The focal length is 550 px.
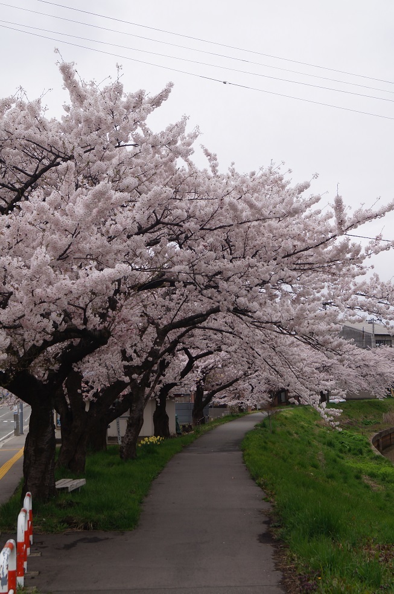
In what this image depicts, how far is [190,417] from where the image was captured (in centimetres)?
4434

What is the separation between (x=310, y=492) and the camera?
10234 millimetres

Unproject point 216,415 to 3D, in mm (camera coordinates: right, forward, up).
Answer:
(1828, 52500, -11195)

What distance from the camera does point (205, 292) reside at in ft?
30.0

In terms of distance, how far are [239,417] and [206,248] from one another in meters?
35.6

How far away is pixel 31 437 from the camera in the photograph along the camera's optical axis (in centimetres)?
955

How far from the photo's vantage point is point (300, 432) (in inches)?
1141

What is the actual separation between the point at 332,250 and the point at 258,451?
1101 cm

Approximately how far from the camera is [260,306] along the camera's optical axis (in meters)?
10.1

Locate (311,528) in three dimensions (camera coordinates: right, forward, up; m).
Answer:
(1.47, 7.17, -2.99)

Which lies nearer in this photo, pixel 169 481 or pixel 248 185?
pixel 248 185

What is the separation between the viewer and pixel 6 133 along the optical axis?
859cm

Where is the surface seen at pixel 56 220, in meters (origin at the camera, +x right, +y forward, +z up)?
(-1.65, 6.50, 0.89)

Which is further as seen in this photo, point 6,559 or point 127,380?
point 127,380

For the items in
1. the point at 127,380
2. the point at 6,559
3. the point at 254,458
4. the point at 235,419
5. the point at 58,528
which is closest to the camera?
the point at 6,559

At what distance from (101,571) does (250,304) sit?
447cm

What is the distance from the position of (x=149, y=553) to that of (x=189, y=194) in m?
5.56

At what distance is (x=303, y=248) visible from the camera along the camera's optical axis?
29.9 ft

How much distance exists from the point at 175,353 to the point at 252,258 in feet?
39.4

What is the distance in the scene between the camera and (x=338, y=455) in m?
23.4

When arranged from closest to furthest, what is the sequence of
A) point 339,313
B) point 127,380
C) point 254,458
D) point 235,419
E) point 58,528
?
point 58,528, point 339,313, point 127,380, point 254,458, point 235,419

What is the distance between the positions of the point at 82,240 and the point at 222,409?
4742cm

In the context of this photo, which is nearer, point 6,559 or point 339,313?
point 6,559
